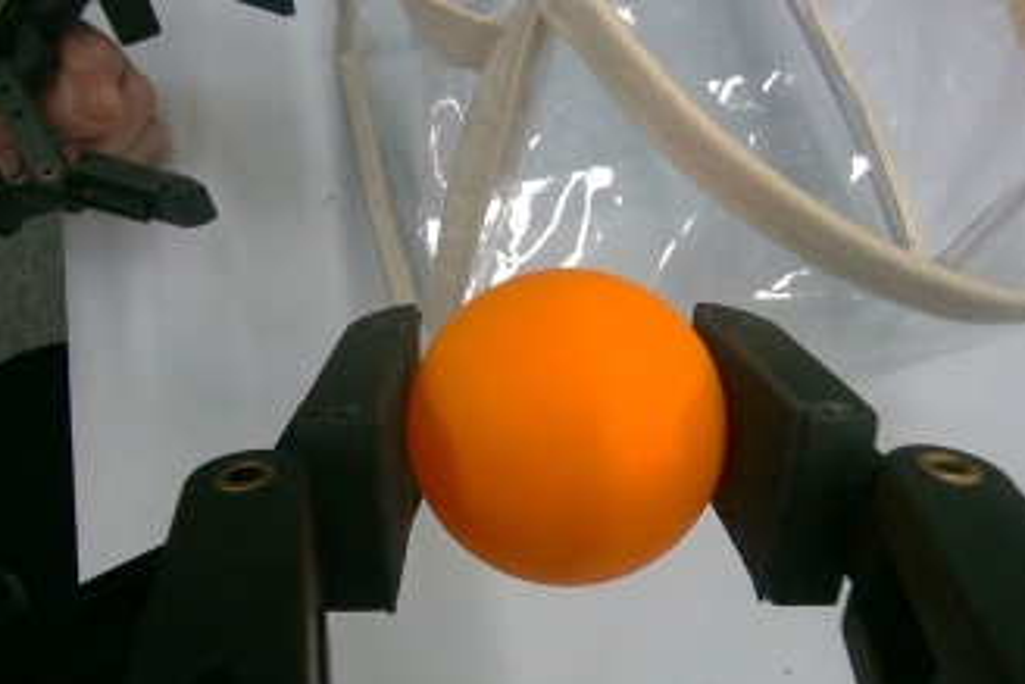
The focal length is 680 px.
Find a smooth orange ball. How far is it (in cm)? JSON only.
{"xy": [567, 404], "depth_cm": 8.5}
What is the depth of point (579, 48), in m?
0.11
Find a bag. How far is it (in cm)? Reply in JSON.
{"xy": [870, 170], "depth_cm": 32.9}
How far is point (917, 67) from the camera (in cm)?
34.1
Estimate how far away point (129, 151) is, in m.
0.30
